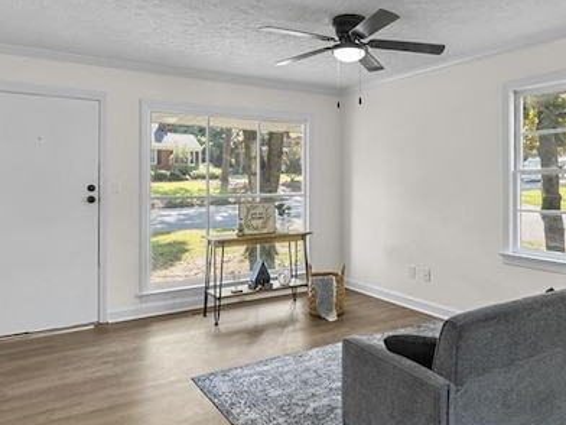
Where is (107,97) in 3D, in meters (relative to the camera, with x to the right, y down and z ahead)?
(-1.62, -1.08, 4.56)

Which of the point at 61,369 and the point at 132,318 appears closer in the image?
the point at 61,369

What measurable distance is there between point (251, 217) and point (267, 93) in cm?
150

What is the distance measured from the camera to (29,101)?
14.0 feet

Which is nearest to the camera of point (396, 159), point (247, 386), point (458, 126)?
point (247, 386)

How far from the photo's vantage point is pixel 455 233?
4.31 metres

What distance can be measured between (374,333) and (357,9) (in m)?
2.65

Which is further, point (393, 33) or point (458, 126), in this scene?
point (458, 126)

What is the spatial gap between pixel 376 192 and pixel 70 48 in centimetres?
332

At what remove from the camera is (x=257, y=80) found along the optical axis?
5180 mm

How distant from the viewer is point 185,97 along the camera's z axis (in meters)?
4.93

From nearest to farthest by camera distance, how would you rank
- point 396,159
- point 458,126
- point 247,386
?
1. point 247,386
2. point 458,126
3. point 396,159

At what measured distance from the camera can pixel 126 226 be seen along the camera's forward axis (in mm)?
4722

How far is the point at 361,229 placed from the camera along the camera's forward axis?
5.59 m

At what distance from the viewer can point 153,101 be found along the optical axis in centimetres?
477

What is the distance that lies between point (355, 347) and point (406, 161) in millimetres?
3084

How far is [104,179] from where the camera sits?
15.0 feet

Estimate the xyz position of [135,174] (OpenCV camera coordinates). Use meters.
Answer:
(-1.42, -0.38, 4.74)

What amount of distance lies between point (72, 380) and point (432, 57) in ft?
12.5

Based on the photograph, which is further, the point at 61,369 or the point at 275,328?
the point at 275,328

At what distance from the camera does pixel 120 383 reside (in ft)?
10.8

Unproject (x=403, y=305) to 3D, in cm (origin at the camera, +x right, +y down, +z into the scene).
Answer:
(129, 98, 491)

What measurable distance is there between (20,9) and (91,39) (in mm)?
650
